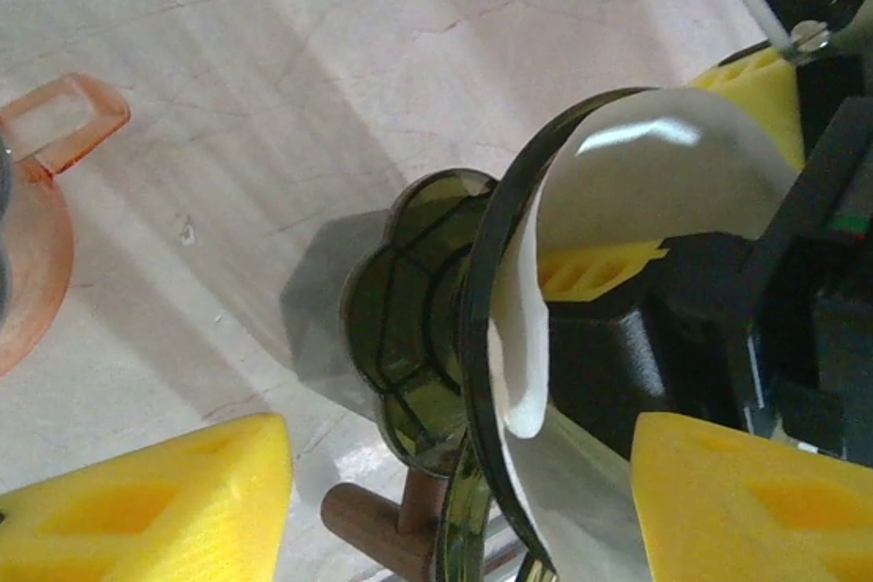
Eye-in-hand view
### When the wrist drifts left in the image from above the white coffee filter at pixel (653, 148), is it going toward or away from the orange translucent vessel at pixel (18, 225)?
toward

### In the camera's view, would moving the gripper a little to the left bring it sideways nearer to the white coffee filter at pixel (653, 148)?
no

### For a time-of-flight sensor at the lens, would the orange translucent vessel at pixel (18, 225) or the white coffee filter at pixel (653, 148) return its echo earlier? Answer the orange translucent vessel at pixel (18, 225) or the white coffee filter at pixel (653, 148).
the white coffee filter

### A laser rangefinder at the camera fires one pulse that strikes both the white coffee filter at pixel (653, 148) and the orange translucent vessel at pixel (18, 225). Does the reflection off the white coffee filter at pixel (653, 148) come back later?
no

